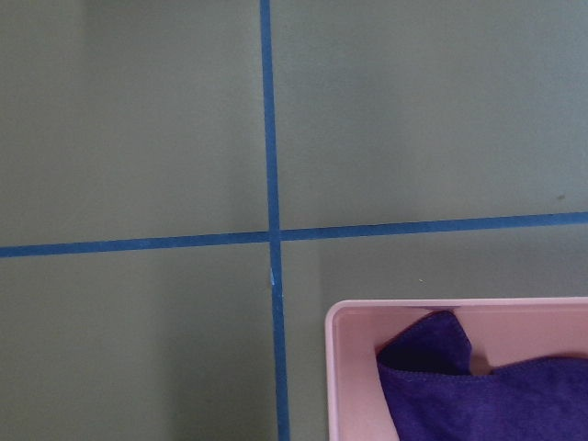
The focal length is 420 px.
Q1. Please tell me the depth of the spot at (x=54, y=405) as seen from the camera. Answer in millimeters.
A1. 370 mm from the camera.

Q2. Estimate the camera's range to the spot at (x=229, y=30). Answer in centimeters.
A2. The spot at (x=229, y=30) sits about 42.4 cm away.

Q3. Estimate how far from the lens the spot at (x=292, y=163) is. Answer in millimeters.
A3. About 397 mm from the camera.

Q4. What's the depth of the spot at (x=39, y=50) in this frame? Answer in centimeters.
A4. Estimated at 43.0 cm.

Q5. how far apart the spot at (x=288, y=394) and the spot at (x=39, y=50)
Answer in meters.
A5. Estimated: 0.415 m.

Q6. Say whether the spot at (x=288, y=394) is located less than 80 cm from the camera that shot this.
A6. yes

